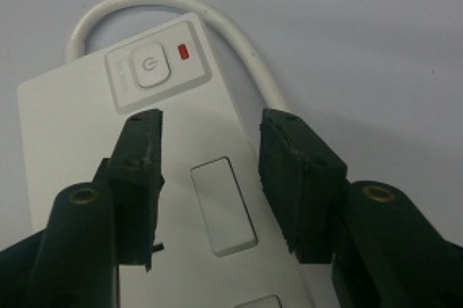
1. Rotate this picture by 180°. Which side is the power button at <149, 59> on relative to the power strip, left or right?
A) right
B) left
A) right
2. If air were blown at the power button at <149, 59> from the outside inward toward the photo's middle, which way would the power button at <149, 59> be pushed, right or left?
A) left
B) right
B) right
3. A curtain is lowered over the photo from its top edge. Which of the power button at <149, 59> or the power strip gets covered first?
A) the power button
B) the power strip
A) the power button
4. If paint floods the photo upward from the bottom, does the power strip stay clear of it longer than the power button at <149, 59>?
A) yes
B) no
B) no
